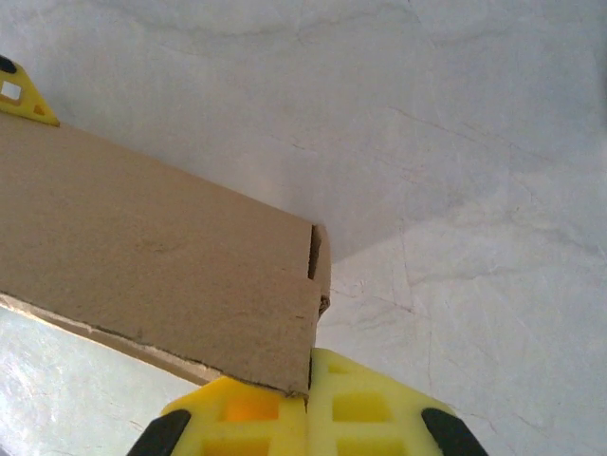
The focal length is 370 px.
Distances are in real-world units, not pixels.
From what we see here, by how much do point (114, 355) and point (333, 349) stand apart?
0.17 m

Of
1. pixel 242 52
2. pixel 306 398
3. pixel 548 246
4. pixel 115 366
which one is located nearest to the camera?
pixel 306 398

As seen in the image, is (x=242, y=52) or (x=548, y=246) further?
(x=242, y=52)

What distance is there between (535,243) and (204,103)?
0.23m

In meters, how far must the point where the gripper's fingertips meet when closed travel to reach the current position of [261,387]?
0.02

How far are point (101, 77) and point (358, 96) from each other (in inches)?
7.29

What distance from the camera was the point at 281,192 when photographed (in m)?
0.25

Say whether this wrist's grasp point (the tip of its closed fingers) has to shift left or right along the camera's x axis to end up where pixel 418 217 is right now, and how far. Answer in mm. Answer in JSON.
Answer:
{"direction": "right", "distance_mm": 73}

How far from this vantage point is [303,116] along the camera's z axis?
0.24 meters

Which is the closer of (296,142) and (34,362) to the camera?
(296,142)

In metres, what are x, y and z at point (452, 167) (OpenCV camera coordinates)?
(0.094, -0.037, 0.226)

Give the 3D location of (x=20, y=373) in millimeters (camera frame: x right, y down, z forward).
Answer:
(-224, 116, 296)

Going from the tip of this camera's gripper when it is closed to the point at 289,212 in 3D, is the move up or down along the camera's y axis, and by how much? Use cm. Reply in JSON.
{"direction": "up", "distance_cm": 4.6}

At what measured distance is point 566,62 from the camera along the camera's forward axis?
211 millimetres

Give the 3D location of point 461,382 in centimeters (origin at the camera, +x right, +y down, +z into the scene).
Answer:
(10.2, 9.6, 23.3)

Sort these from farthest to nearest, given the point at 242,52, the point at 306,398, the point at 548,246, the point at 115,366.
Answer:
1. the point at 115,366
2. the point at 242,52
3. the point at 548,246
4. the point at 306,398

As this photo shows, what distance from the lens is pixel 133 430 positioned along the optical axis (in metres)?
0.28

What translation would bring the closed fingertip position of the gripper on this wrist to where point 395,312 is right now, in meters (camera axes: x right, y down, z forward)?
(0.060, 0.018, 0.145)

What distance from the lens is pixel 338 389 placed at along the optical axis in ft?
0.24

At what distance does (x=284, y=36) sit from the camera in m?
0.24

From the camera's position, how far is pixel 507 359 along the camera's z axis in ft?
0.74

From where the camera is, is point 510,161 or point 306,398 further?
point 510,161

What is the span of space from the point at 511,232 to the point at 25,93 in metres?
0.28

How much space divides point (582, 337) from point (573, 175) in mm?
96

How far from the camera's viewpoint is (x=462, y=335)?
0.758 feet

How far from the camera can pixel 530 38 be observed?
0.21 metres

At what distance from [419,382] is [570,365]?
0.09 metres
